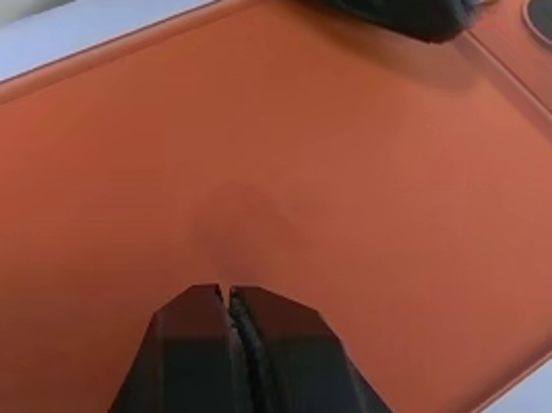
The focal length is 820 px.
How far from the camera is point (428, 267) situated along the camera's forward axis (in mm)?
121

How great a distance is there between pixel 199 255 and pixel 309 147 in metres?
0.026

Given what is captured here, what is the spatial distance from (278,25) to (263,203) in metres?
0.036

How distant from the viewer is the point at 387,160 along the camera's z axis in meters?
0.131

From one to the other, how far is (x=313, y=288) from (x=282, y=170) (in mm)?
19

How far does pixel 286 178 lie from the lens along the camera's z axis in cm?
12.3

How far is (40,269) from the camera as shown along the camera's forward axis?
103 mm

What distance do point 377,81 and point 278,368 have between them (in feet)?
0.254

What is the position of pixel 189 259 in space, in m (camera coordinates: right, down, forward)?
(-0.012, 0.007, 0.112)

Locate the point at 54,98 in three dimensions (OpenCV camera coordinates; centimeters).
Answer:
(-3.2, -1.6, 11.7)

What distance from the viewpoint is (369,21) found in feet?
0.479

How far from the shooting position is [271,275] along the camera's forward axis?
0.373ft

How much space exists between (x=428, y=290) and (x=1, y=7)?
0.331 ft

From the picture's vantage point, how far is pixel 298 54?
0.452 ft

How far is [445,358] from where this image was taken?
0.113 metres

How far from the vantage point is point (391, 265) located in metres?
0.119

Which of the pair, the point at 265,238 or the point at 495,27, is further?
the point at 495,27

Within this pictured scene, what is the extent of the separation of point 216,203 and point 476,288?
3.9 centimetres

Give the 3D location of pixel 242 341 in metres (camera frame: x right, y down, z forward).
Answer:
(-0.003, 0.014, 0.084)

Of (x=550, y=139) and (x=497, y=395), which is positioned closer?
(x=497, y=395)

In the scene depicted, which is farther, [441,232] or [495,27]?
[495,27]
